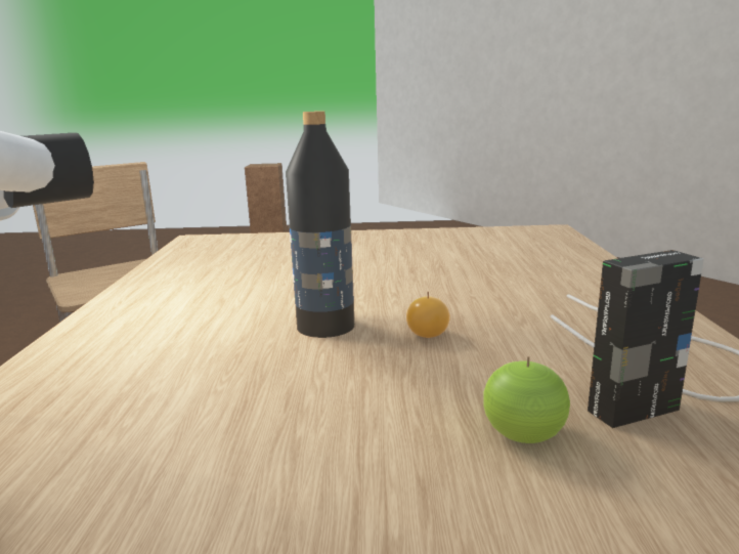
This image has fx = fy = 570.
[request] Could you estimate how far the box at (643, 336) is from the camera? A rough figure will do.
[reply] Approx. 22 inches
[request] Could you estimate how far the bottle at (320, 232) is from the camera? A rough figure will do.
[reply] Approx. 30 inches
[request] Could you estimate how far the surface at (174, 247) is from the camera? A rough figure will do.
[reply] Approx. 53 inches
